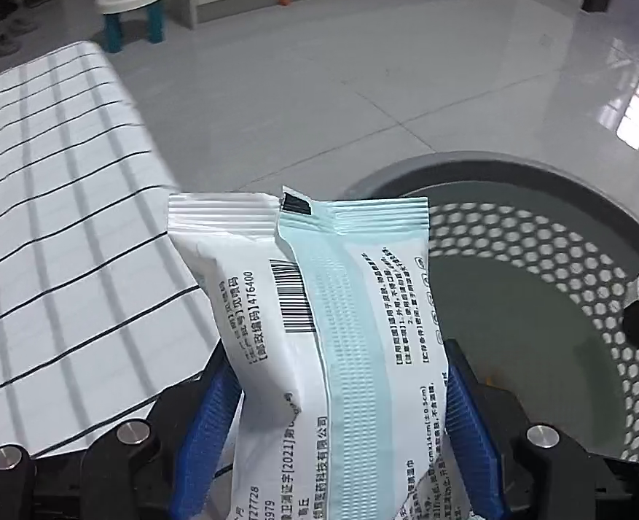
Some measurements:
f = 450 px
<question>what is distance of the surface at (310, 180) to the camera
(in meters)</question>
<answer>0.952 m</answer>
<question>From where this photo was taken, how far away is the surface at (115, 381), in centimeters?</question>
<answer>20.0 cm</answer>
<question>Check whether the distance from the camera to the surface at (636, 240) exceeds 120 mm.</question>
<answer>yes</answer>
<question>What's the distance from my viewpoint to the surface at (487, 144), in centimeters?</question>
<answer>104.5 cm</answer>
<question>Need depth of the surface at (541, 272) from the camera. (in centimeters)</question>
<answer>32.0 cm</answer>
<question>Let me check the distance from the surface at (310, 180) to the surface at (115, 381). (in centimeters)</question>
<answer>79.0 cm</answer>
